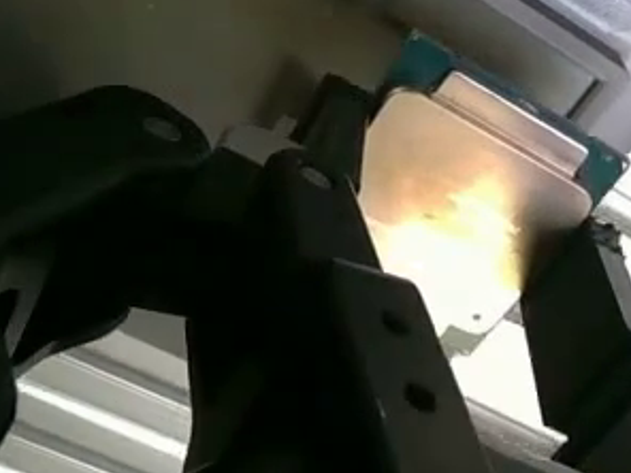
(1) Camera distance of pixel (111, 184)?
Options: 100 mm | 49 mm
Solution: 100 mm
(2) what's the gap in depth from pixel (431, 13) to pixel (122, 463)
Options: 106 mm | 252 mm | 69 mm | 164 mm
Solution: 106 mm
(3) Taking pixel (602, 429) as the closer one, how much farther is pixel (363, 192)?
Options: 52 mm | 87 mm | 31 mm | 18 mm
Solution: 31 mm
